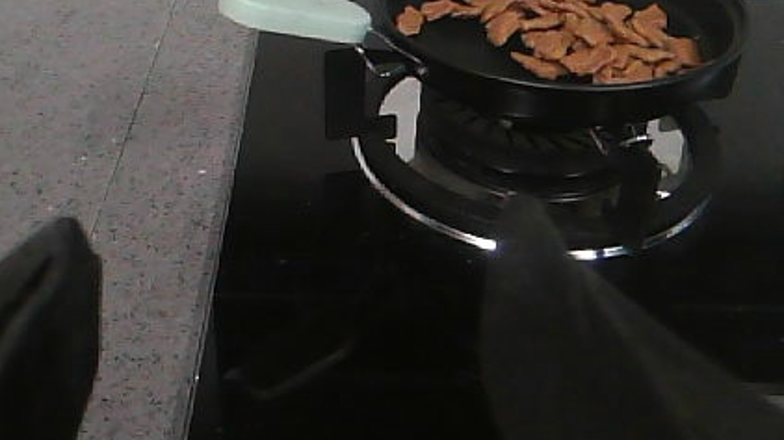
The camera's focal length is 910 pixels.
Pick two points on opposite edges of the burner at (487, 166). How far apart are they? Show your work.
Physical size: about 16.2 cm
Edge pixels: (356, 152), (708, 191)
Size in the image = sqrt((708 - 356)^2 + (191 - 152)^2) = 354 px
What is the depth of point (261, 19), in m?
0.351
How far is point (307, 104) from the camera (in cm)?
49.9
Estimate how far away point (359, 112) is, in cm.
43.7
